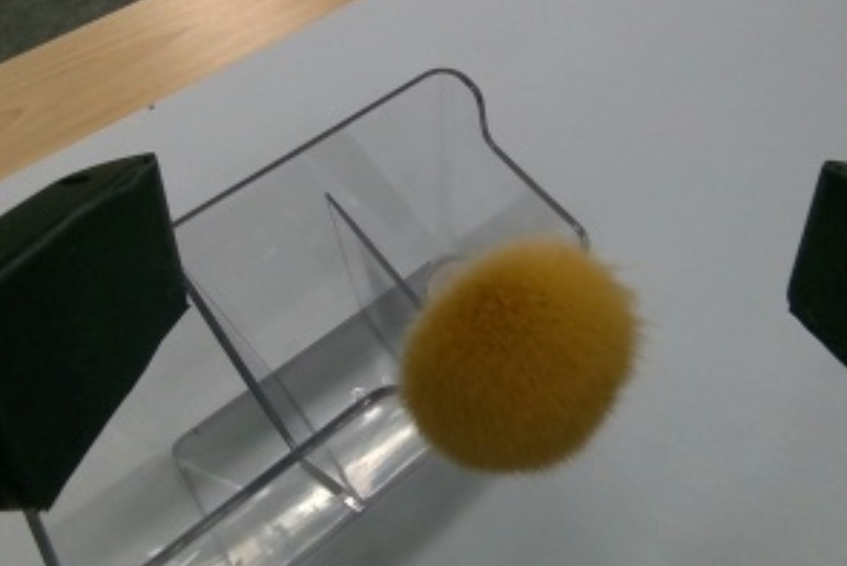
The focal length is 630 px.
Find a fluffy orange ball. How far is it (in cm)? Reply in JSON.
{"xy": [518, 357], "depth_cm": 7.3}
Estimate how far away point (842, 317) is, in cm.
8.3
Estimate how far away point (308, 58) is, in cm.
30.6
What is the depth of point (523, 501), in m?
0.207
